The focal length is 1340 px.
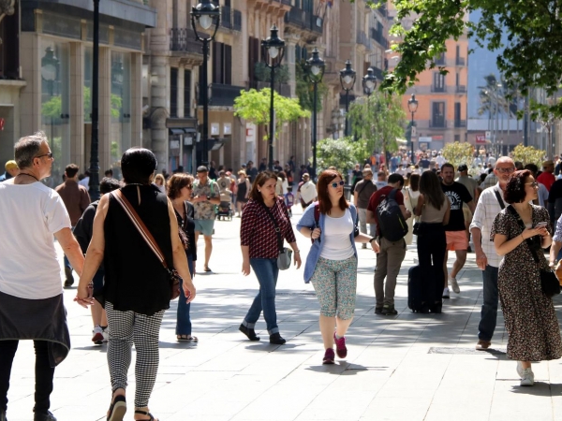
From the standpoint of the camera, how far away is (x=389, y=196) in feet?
49.3

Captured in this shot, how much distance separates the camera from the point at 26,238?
25.0ft

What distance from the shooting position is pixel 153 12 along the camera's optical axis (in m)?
42.7

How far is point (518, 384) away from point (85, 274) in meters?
3.60

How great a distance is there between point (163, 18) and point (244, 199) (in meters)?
11.6

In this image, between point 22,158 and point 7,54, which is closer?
point 22,158

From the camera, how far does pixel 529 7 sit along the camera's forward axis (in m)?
25.5

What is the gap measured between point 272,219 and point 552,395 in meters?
3.62

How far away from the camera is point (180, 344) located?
39.3 feet

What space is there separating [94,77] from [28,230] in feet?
67.1

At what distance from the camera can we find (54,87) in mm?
35856

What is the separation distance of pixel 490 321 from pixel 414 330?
6.07ft

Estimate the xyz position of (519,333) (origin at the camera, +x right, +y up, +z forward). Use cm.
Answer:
(171, -89, 960)

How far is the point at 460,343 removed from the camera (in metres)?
12.2

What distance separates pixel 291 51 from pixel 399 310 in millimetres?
54878

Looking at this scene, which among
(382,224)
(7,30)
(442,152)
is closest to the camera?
(382,224)

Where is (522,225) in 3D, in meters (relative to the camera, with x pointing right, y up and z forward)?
(1.76, -0.11, 9.74)

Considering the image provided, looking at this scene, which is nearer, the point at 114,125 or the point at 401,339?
the point at 401,339

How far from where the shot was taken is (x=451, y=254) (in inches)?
1006

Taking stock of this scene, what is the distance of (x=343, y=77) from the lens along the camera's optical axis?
160 ft

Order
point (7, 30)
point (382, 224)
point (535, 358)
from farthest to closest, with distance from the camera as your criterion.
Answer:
point (7, 30) > point (382, 224) > point (535, 358)

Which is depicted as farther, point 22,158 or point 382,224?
point 382,224

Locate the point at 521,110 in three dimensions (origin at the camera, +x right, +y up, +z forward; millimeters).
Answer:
(5030, 2089, 27942)
